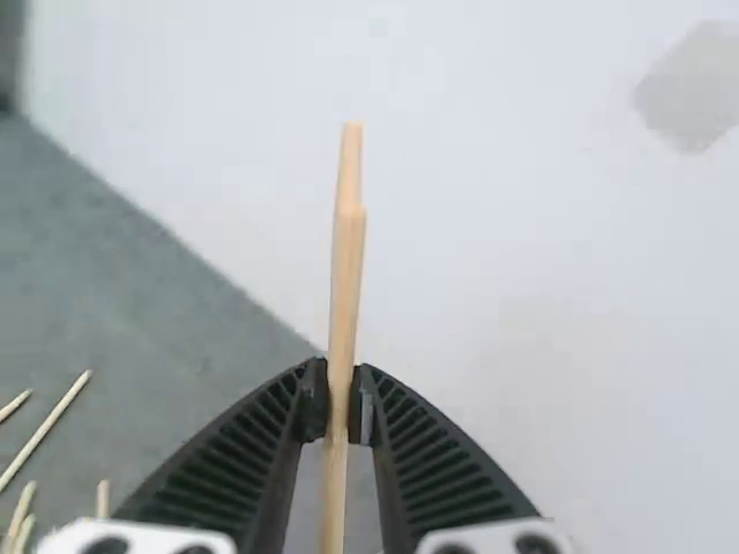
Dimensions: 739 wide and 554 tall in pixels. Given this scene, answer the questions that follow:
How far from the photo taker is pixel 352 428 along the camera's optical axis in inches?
4.76

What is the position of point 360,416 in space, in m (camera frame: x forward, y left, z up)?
(0.116, 0.001, -0.032)

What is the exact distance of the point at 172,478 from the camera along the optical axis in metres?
0.09

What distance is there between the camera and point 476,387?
48.6 cm

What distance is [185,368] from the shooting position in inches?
17.97

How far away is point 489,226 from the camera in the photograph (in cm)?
39.7

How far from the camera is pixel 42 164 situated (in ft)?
1.78

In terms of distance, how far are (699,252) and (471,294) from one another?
0.16 metres

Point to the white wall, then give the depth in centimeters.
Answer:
(555, 230), 37.3 centimeters

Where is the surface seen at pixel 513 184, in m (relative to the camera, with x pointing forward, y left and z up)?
(0.367, -0.104, 0.062)

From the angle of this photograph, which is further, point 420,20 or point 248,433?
point 420,20

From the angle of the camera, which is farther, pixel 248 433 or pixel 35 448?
pixel 35 448

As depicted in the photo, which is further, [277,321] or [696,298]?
[277,321]

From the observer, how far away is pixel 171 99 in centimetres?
47.7

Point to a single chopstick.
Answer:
(344, 230)

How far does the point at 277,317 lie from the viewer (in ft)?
1.76

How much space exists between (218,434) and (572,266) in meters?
0.34

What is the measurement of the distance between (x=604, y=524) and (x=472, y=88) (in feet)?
1.38

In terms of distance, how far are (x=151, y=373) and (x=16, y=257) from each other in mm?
160
